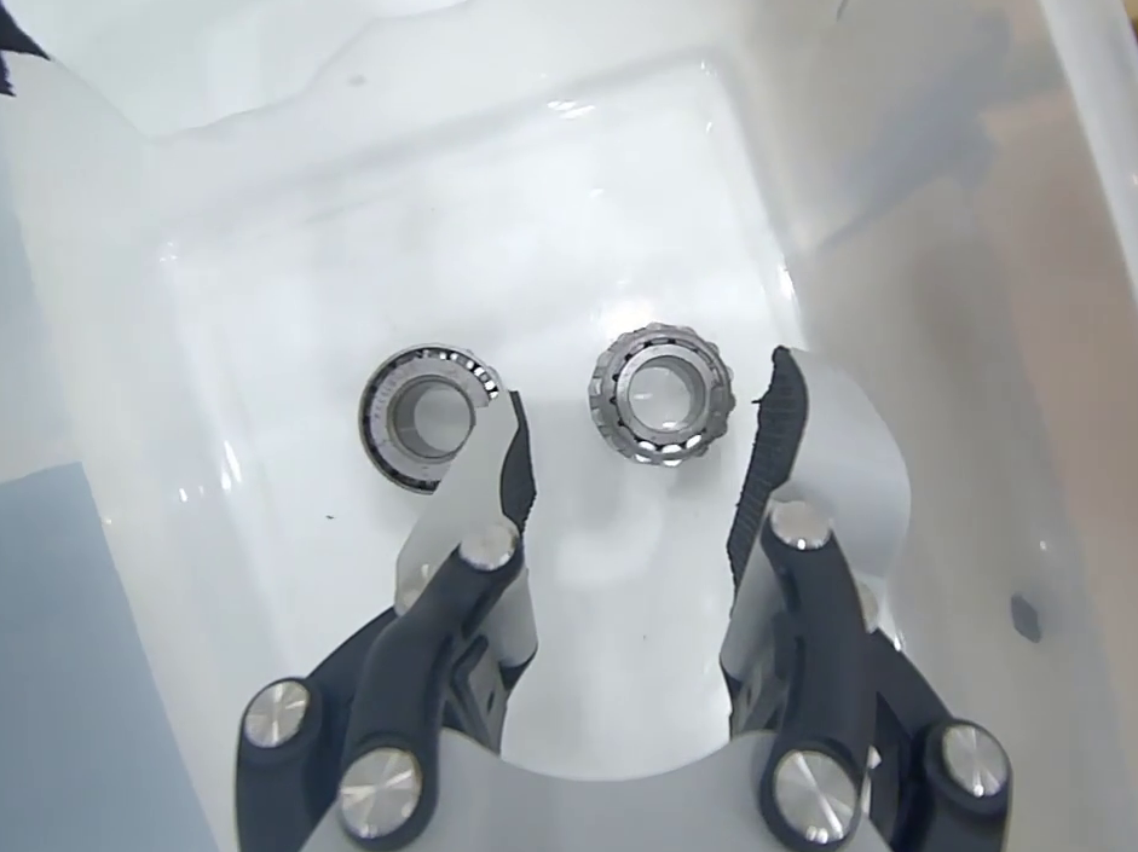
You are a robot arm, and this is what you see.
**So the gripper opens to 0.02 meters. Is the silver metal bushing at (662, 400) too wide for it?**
Yes

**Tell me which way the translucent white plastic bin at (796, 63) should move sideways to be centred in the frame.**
Left

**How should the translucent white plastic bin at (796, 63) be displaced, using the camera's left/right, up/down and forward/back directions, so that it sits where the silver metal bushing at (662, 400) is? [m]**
0.030 meters left; 0.077 meters down; 0.024 meters forward

